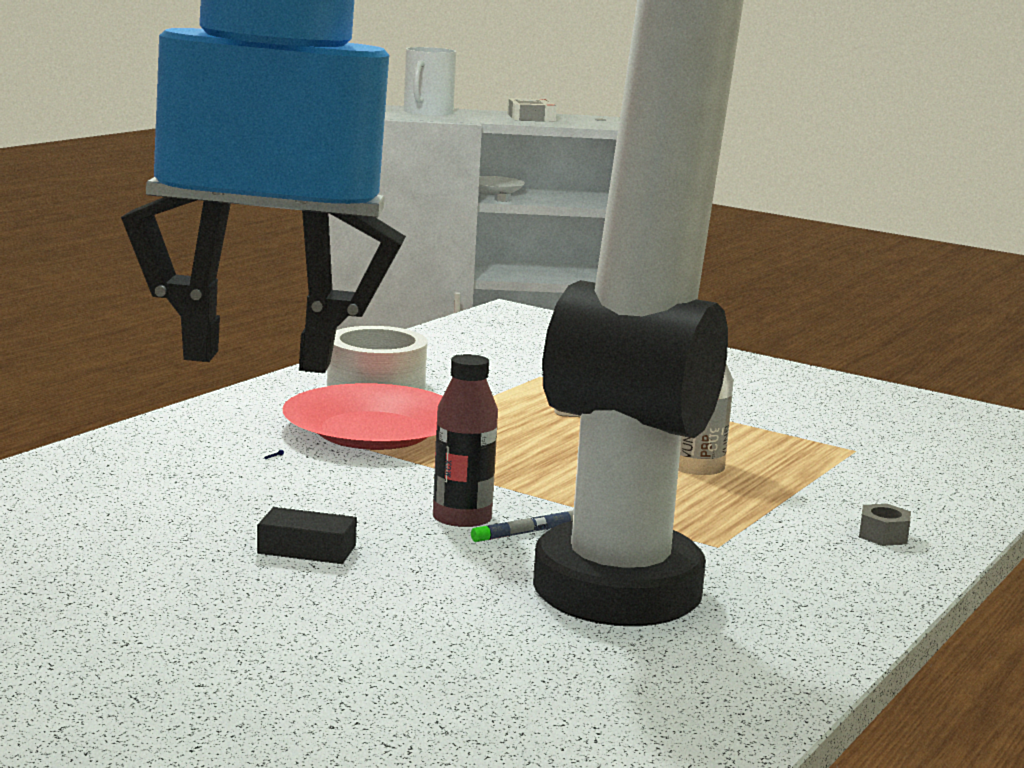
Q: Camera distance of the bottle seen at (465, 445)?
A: Roughly 1.27 m.
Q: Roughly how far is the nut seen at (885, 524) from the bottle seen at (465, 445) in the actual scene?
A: Roughly 0.34 m.
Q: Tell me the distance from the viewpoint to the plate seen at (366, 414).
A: Roughly 1.54 m.
